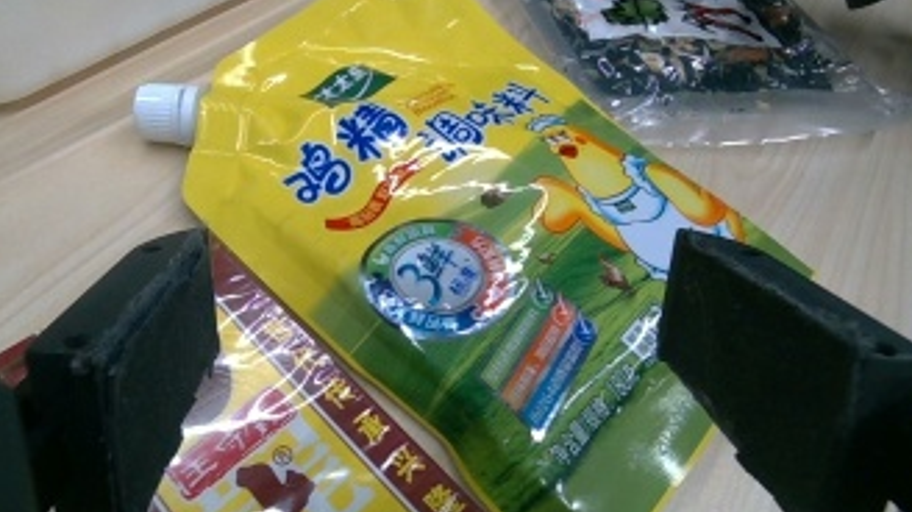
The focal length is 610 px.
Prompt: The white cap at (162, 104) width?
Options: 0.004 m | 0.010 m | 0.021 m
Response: 0.021 m

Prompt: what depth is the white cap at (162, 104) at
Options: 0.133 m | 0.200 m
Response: 0.200 m

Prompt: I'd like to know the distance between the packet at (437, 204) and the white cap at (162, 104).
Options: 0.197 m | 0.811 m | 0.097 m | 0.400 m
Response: 0.097 m

